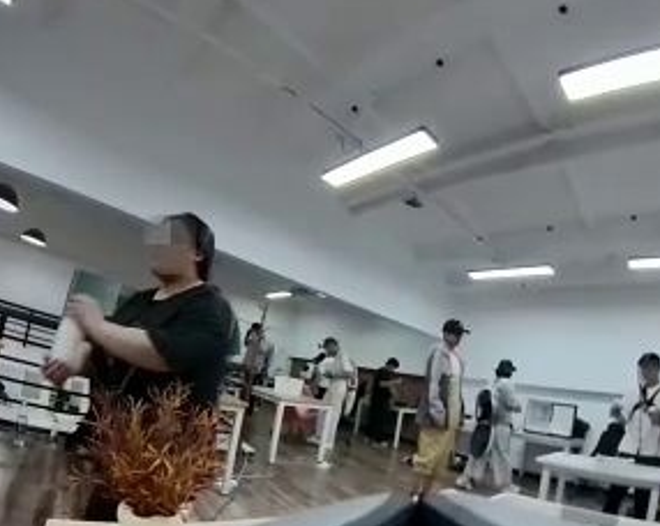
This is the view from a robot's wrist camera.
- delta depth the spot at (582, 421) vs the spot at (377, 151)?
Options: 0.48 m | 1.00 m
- 1.00 m
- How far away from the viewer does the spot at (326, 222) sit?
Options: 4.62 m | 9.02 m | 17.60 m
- 4.62 m
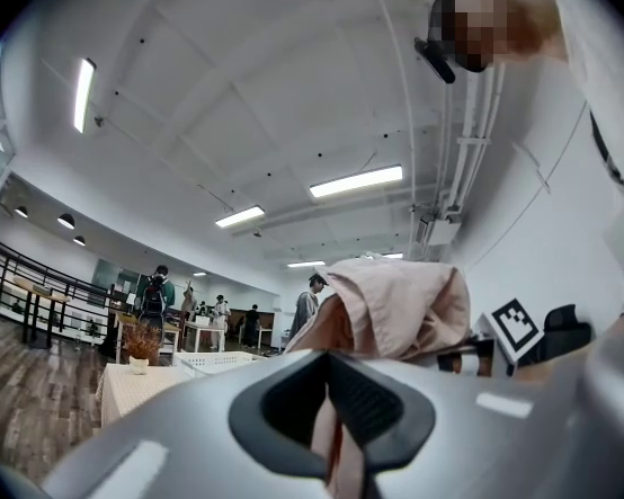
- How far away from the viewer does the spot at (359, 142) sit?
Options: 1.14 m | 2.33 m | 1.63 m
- 2.33 m
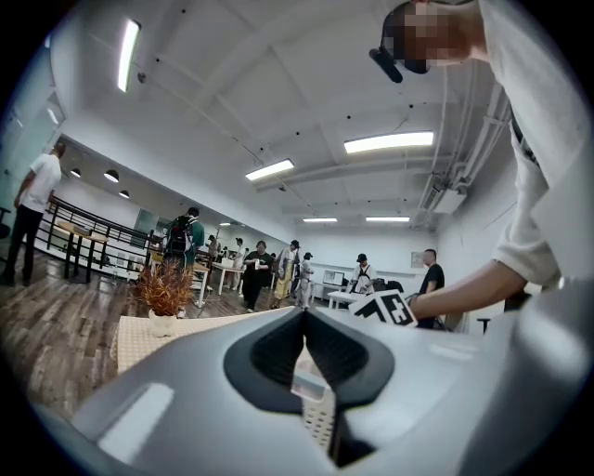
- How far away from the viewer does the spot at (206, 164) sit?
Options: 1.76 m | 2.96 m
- 2.96 m
